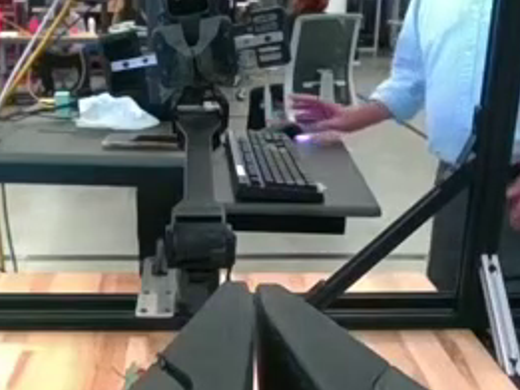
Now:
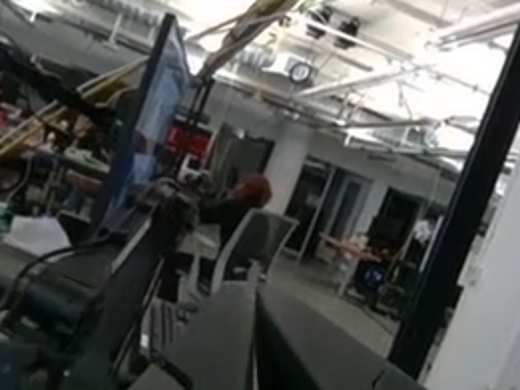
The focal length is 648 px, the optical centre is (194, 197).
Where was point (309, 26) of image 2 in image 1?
out of view
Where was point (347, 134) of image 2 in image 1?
out of view
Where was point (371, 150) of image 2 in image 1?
out of view
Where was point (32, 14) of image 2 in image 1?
out of view
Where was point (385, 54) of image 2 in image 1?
out of view
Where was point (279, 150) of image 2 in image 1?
out of view
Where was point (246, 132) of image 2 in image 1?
out of view
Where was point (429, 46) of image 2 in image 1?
out of view
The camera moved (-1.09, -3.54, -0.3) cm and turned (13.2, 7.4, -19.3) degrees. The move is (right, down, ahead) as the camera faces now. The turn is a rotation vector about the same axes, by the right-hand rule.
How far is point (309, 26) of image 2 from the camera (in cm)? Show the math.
Match in image 1: out of view, so can't triangulate
Depth ≈ 522.6 cm
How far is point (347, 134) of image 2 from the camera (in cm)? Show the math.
Match in image 1: out of view, so can't triangulate
Depth ≈ 538.8 cm
